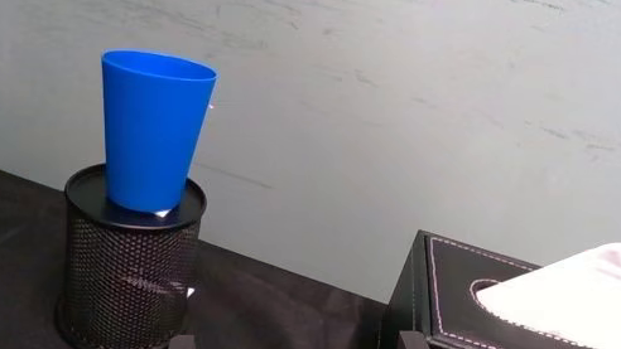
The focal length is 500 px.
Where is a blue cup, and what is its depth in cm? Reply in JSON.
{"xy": [155, 93], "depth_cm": 25.0}
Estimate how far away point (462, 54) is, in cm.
58.1
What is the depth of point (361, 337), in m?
0.380
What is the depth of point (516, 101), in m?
0.580
